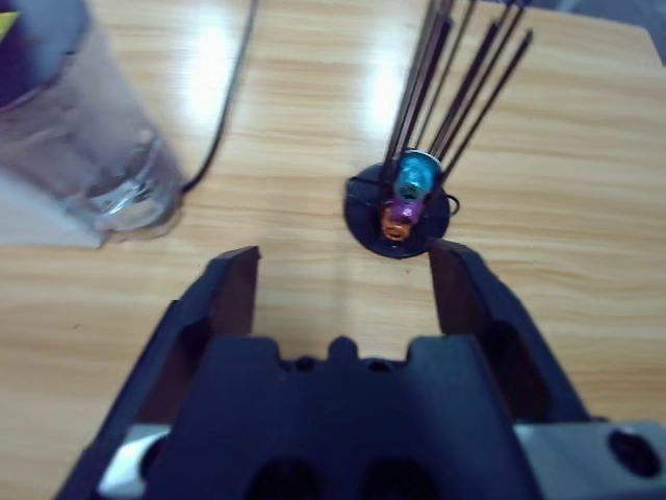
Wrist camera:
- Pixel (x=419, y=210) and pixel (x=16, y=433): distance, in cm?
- 37.7 cm
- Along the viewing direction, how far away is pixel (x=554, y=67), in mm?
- Roughly 404 mm from the viewpoint.
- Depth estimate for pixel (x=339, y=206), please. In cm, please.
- The camera is 32.2 cm from pixel (x=339, y=206).
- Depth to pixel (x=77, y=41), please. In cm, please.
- The camera is 15.8 cm from pixel (x=77, y=41).
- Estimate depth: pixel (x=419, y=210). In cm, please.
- Close to 25.3 cm.
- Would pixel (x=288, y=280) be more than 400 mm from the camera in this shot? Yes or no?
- No
